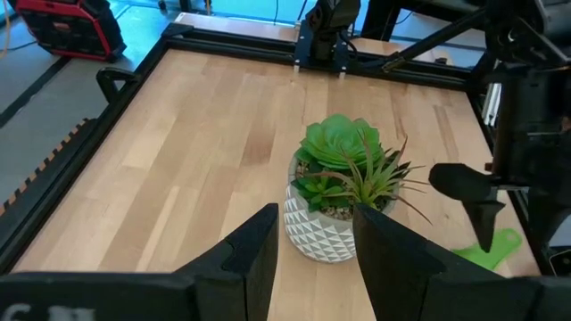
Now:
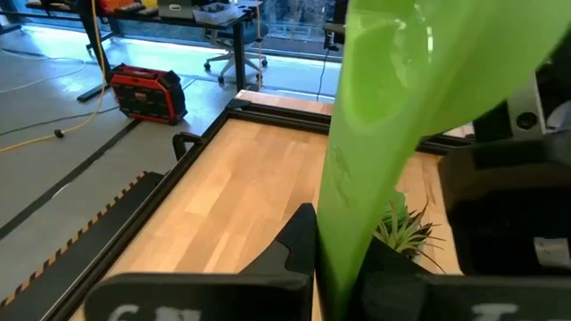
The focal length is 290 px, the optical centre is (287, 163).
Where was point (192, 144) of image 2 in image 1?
[123, 82]
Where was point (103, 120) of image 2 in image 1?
[19, 60]
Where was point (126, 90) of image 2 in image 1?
[40, 19]
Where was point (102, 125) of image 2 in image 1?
[19, 65]
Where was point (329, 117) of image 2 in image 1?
[289, 43]
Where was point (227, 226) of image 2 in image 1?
[176, 178]
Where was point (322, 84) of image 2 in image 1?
[279, 8]
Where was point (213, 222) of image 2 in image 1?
[158, 175]
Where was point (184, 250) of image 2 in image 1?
[125, 211]
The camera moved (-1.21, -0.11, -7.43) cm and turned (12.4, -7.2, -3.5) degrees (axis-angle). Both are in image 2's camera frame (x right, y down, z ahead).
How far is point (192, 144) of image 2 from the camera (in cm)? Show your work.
Match in image 1: (123, 82)
Lens distortion: small
Corrected for the turn = (123, 82) rotated by (-12.4, 7.2, 3.5) degrees = (176, 142)
Disparity in x = 176 - 192 = -16 px
Pixels from centre = 176 - 287 = -111 px
Depth = (focal length · move right - pixels from centre · move ahead) / disparity = (290 · (-1.21) - (-111) · (-7.43)) / (-16) = (-350.9 - 824.73) / (-16) = -1175.63 / (-16) = 73.5 cm
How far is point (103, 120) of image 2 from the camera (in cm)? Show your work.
Match in image 1: (19, 60)
Lens distortion: small
Corrected for the turn = (19, 60) rotated by (-12.4, 7.2, 3.5) degrees = (95, 120)
Disparity in x = 95 - 103 = -8 px, too small to triangulate
Depth by eye ≈ 234.7 cm
